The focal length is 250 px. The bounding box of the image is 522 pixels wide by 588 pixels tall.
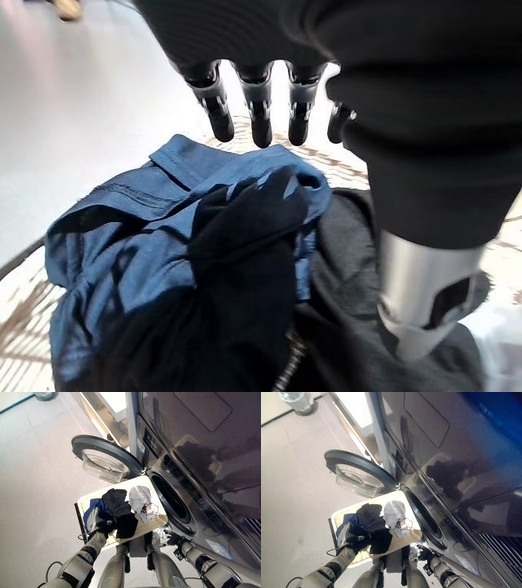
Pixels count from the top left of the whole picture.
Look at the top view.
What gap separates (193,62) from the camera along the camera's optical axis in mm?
83

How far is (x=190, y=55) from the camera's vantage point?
0.260 feet

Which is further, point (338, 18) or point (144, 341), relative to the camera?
point (144, 341)

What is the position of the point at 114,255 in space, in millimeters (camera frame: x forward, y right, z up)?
(158, -94, -28)

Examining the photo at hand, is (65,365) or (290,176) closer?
(65,365)

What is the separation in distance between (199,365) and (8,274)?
0.469 feet

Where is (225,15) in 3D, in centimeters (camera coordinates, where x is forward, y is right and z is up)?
(6.5, -1.0, 4.9)

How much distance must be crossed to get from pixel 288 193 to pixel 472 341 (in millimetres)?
157

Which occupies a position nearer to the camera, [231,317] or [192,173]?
[231,317]

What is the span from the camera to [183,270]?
6.19 inches

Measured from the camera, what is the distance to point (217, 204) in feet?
0.611

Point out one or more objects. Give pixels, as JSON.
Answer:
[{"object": "blue garment", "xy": [131, 244]}]

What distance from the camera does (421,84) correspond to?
0.046 metres

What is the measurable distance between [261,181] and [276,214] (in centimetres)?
2.8

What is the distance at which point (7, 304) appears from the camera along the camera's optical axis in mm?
154

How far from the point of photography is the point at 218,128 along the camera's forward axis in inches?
6.22

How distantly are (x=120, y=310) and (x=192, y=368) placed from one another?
0.050 metres

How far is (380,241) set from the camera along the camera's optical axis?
0.073m
